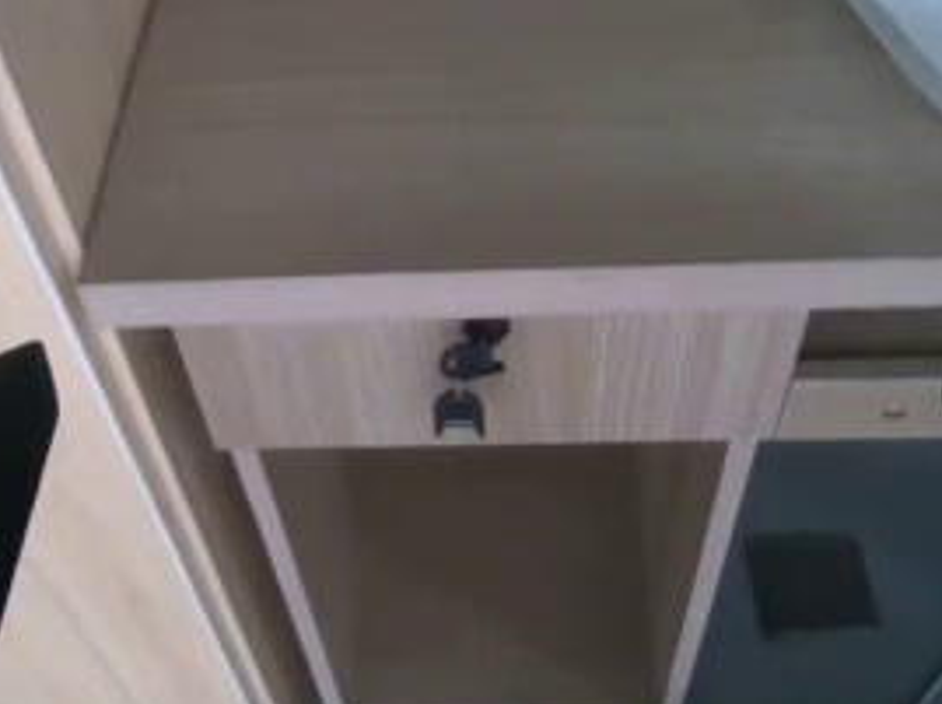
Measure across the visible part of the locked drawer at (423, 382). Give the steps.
Real size ≈ 28.2 cm
Edges: (198, 387), (790, 374)
Apparent size = sqrt((790 - 198)^2 + (387 - 374)^2) = 592 px
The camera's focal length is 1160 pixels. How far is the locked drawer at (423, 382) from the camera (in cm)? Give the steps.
Distance from the camera = focal length * real size / apparent size = 1160 * 28.2 / 592 = 55.3 cm
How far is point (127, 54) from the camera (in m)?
0.56
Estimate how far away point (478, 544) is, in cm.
104.6
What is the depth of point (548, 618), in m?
1.00
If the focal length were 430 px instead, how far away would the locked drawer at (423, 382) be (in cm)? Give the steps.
Distance from the camera = focal length * real size / apparent size = 430 * 28.2 / 592 = 20.5 cm
